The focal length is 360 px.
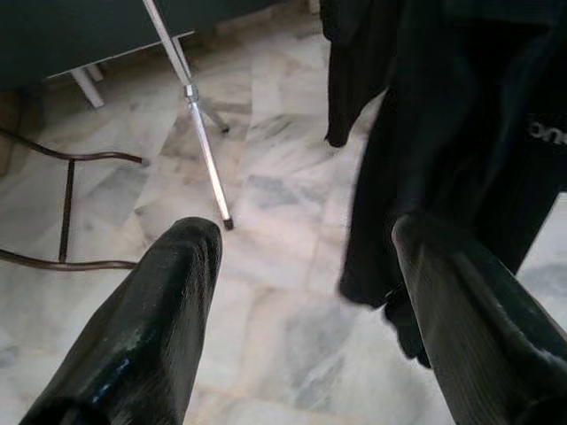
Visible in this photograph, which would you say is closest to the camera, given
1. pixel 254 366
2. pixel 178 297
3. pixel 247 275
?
pixel 178 297

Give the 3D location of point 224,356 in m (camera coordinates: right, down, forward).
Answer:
(-0.133, 0.304, 0.749)

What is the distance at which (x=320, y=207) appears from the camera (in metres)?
0.948

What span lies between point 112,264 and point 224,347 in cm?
31.1

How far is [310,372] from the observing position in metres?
0.722

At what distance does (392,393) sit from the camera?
0.680 metres

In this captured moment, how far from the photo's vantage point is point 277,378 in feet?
2.362

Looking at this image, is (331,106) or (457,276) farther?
(331,106)

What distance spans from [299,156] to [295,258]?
355 mm

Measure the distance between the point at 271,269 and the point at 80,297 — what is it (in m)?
0.473

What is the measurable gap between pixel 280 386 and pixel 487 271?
730mm

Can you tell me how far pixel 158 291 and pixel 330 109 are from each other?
0.882 meters

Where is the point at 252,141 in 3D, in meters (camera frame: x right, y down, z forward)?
(-0.112, -0.233, 1.162)

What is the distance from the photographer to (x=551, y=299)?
2.489ft

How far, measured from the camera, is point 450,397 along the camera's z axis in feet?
0.245

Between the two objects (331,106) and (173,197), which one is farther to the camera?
(173,197)

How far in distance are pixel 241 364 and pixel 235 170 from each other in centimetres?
56.7

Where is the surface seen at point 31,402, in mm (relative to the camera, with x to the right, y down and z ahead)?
(-535, 397, 740)

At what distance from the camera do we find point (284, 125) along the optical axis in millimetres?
1192

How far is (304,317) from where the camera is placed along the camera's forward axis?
78.7 centimetres

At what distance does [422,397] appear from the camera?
0.669 meters

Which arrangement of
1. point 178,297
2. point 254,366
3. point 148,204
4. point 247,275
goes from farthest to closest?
point 148,204 → point 247,275 → point 254,366 → point 178,297

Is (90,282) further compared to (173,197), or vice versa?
(173,197)
